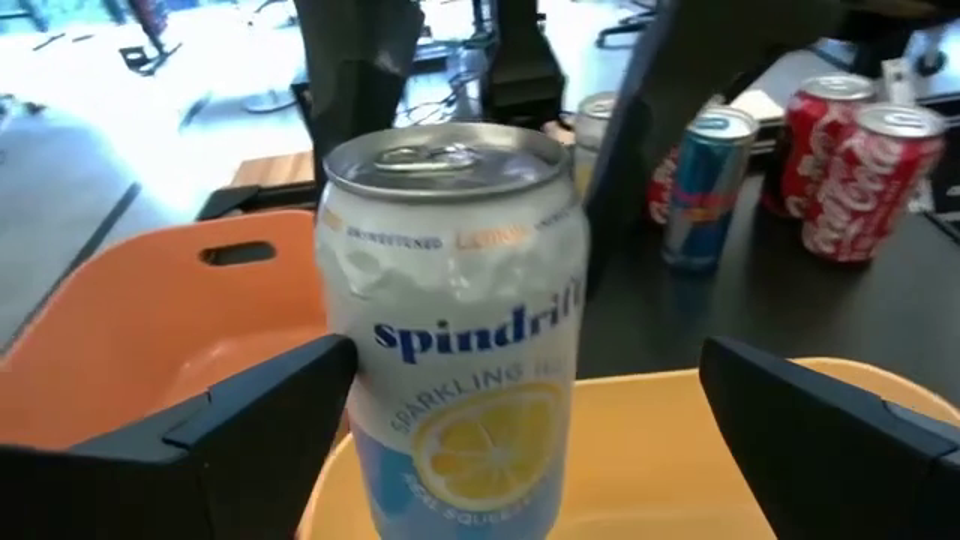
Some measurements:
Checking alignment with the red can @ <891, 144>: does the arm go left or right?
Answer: Right
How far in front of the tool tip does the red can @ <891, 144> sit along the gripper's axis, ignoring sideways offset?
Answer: Around 10.4 inches
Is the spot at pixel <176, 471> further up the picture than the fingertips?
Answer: No
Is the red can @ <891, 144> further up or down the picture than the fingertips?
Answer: Up
